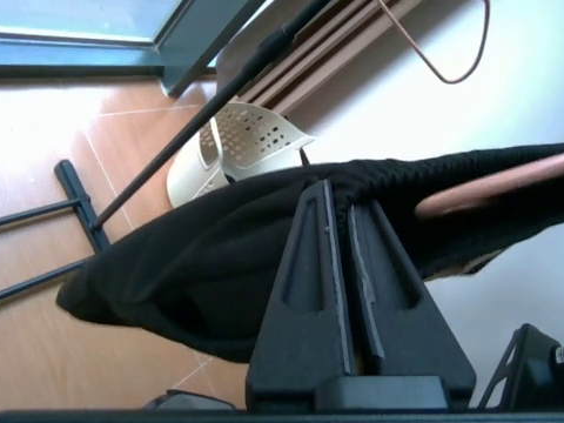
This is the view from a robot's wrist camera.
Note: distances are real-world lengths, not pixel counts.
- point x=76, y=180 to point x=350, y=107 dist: 1.03 m.
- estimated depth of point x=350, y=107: 1.56 m.
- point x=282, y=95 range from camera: 1.44 m.
